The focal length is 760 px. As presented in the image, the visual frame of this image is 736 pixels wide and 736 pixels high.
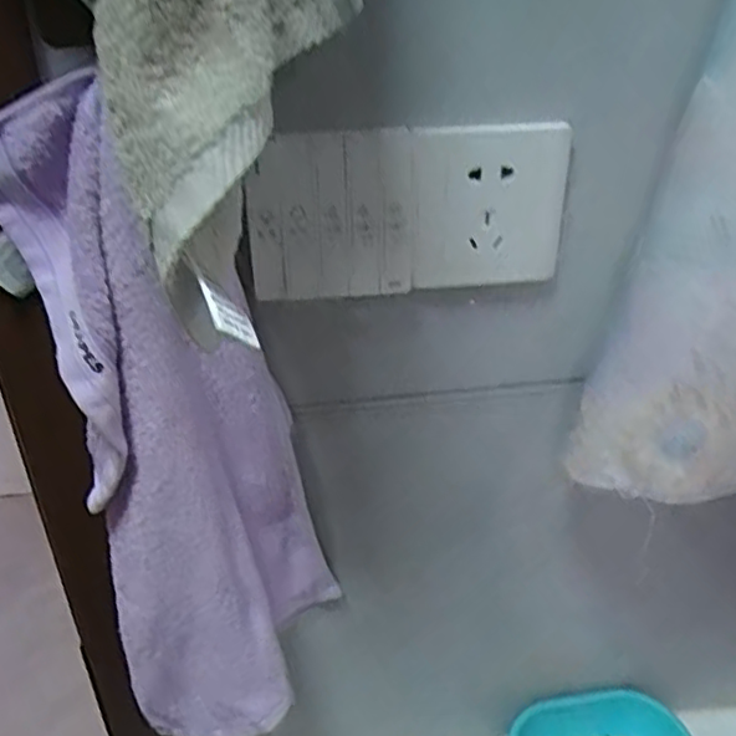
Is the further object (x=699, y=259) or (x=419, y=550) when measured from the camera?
(x=419, y=550)

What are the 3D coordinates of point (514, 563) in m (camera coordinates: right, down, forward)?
(0.108, 0.145, 0.564)

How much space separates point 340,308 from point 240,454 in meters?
0.106

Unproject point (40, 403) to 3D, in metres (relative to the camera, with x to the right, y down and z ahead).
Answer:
(-0.202, 0.022, 0.469)

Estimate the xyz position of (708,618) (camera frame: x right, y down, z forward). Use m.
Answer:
(0.286, 0.210, 0.639)

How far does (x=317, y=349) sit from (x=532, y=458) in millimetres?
167

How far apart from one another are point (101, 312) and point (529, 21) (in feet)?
0.850

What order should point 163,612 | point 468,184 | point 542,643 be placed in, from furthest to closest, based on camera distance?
point 542,643, point 163,612, point 468,184

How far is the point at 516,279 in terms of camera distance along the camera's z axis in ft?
1.414

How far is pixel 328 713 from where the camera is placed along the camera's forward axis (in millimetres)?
646

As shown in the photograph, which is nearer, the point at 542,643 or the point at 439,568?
the point at 439,568

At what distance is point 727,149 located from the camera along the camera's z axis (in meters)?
0.355

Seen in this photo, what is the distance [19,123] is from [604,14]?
0.957 feet

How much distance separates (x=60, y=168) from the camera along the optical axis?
0.347m

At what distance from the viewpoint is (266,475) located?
458 millimetres

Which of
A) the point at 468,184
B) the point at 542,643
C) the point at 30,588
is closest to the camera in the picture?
the point at 468,184

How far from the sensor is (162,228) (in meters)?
0.257

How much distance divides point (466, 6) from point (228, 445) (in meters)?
0.265

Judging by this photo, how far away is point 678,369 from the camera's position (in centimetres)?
39.7

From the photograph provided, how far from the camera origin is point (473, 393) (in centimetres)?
47.2

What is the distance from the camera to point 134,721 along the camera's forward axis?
611 millimetres

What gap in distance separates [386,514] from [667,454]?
19.5 centimetres

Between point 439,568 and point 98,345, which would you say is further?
point 439,568
